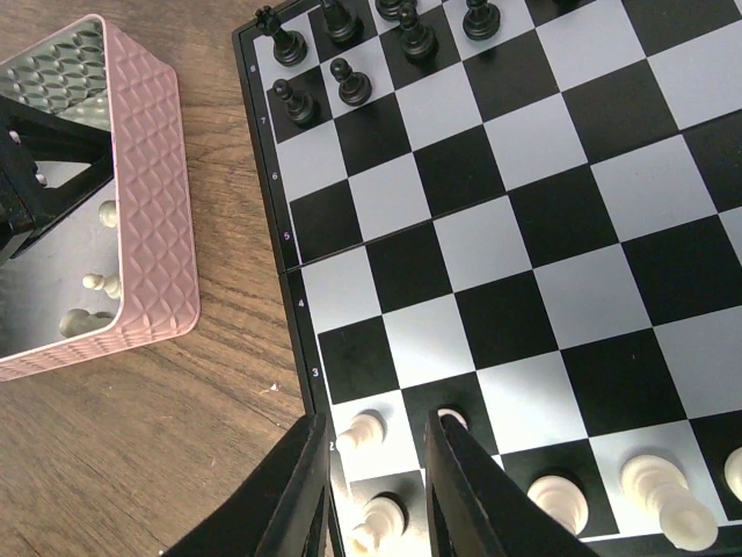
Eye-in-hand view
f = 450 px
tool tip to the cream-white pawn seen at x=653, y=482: 10 centimetres
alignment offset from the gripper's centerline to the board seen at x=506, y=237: 5 centimetres right, 1 centimetre up
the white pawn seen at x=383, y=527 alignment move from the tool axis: 0 centimetres right, 8 centimetres down
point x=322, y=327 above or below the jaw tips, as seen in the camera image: above
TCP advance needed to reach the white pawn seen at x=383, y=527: 4 centimetres
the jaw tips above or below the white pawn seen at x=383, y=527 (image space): above
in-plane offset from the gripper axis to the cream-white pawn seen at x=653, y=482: 9 centimetres right, 4 centimetres down
